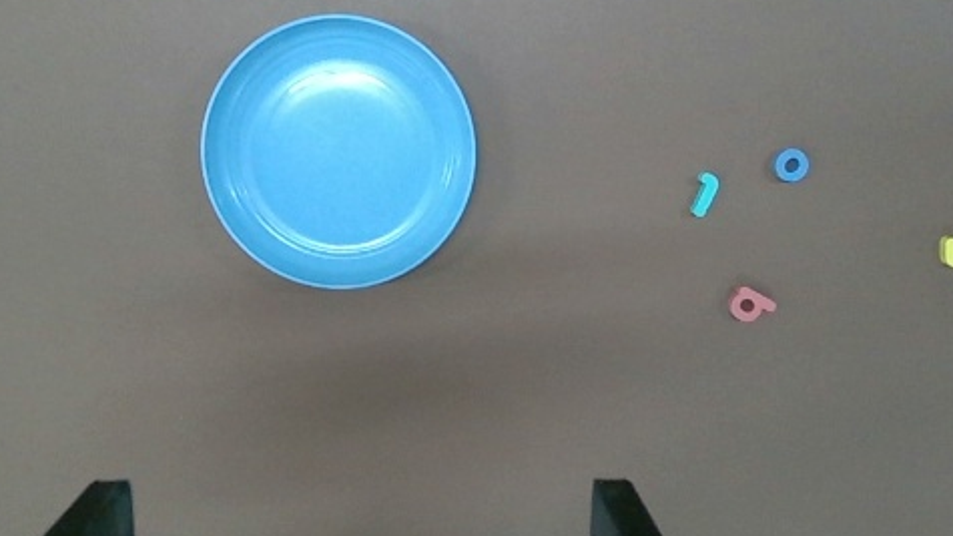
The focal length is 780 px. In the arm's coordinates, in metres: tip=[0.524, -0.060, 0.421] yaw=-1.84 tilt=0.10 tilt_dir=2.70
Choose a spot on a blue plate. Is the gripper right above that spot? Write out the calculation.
Blue plate: pixel (338, 129)
Where the gripper would land: (409, 183)
Error right in the image: about -0.052 m
Error up in the image: about 0.042 m
Image right, in the arm's axes = (cos(yaw), sin(yaw)) = (cos(-1.84), sin(-1.84)) = (-0.266, -0.964)
Image up, in the arm's axes = (-sin(yaw), cos(yaw)) = (0.964, -0.266)
Move = error right * image right + error up * image up = -0.052 * (-0.266, -0.964) + 0.042 * (0.964, -0.266) = (0.054, 0.039) m
Goal = tip + move = (0.524, -0.060) + (0.054, 0.039) = (0.578, -0.021) m
Length of the move = sqrt(0.054^2 + 0.039^2) = 0.067 m
Lined up (within 0.02 m)? 0.067 >= 0.02, so no
